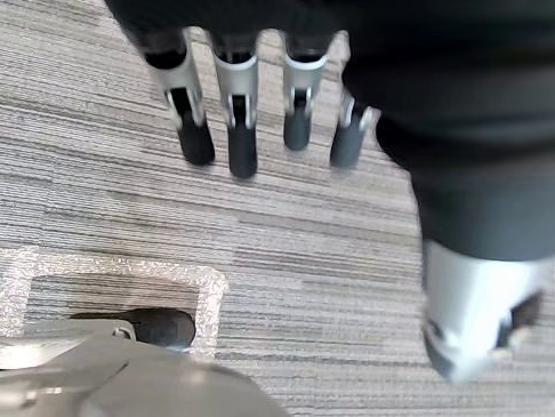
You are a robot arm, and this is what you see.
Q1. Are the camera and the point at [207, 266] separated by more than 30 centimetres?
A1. Yes

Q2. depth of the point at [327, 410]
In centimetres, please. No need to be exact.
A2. Roughly 61 centimetres

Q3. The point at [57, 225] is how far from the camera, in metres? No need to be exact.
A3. Roughly 0.52 metres

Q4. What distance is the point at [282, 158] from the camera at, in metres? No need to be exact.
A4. Roughly 0.65 metres

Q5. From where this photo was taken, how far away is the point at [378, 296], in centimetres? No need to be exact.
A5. Roughly 67 centimetres

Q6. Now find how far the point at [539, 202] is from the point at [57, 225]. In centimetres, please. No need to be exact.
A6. Roughly 60 centimetres

